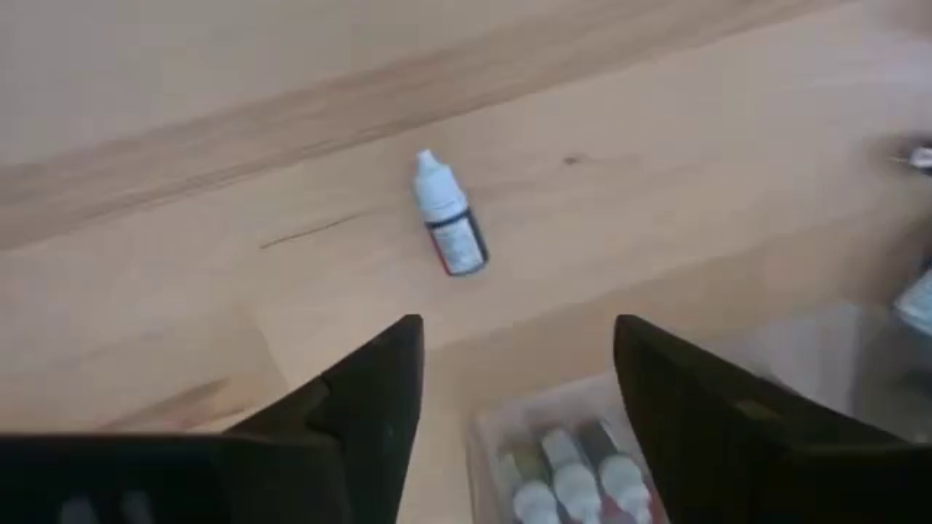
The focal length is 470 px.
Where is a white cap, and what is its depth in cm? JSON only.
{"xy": [441, 197], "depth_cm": 17.0}
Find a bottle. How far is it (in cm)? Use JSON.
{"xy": [452, 224], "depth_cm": 17.3}
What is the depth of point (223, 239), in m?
0.179
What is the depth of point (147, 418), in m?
0.199
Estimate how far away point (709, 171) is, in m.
0.205
